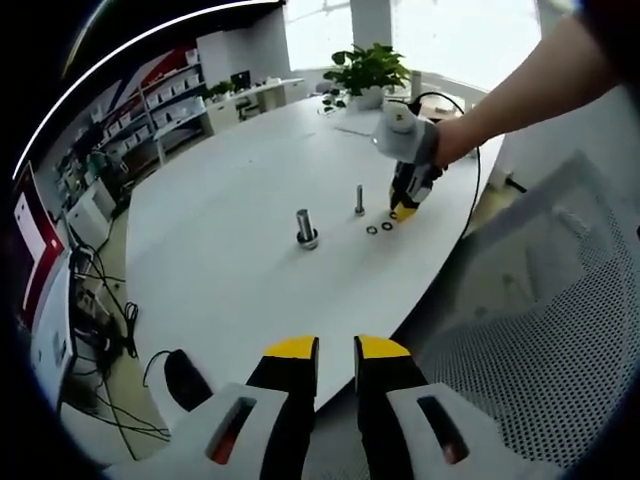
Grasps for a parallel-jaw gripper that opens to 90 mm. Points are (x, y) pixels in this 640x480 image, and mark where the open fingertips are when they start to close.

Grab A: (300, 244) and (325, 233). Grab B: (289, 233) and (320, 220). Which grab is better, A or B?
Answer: B

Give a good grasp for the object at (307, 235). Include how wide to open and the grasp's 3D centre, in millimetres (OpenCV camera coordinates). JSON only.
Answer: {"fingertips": [[294, 233], [318, 223]], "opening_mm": 41, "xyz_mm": [-41, -23, 328]}

